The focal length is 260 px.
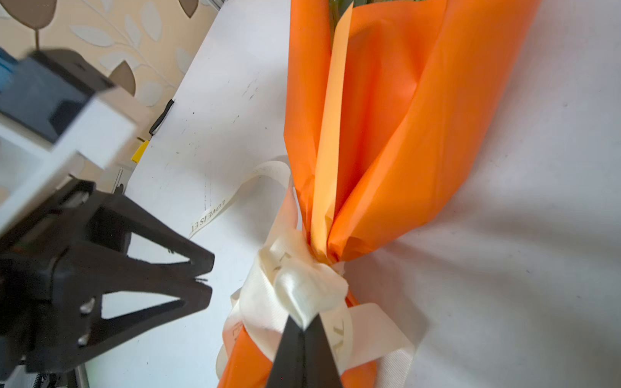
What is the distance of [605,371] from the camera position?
0.120 metres

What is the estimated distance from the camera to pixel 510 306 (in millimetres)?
143

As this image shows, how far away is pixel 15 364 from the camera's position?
0.129m

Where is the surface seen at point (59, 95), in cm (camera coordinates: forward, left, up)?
(11.2, 11.6, 4.3)

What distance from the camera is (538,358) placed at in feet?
0.432

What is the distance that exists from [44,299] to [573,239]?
275mm

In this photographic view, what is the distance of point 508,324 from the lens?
0.141 metres

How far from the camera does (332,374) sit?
6.7 centimetres

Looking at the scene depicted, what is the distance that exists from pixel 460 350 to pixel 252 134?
0.953 feet

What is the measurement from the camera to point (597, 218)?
0.134 metres

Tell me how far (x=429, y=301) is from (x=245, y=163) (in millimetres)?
242

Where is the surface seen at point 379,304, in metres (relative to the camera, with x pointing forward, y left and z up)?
(0.180, -0.046, -0.070)

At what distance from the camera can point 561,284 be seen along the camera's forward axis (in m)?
0.134

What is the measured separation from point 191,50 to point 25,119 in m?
0.652

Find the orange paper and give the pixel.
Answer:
[385,111]

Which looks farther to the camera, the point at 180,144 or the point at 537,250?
the point at 180,144

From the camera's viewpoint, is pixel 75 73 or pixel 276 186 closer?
pixel 75 73

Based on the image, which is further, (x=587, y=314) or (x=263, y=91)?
(x=263, y=91)
